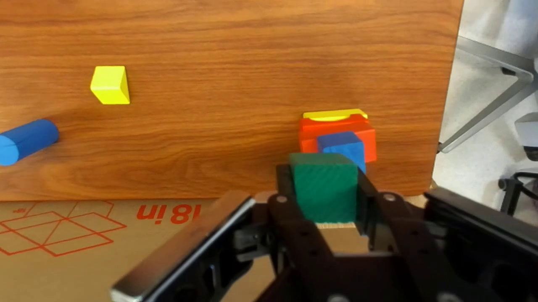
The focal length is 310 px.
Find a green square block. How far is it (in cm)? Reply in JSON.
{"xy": [325, 174], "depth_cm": 15.5}
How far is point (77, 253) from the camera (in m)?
0.339
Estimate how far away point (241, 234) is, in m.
0.119
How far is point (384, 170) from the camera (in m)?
0.372
